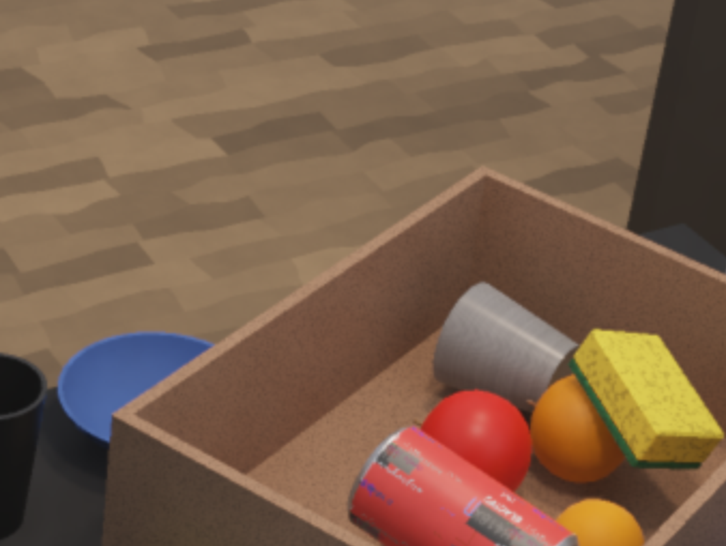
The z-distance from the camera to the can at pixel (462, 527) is 1.24 m.
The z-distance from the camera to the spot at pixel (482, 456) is 1.39 m.
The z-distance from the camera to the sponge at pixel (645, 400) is 1.40 m.
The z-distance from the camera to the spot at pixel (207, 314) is 2.75 m.
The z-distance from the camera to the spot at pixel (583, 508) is 1.36 m.
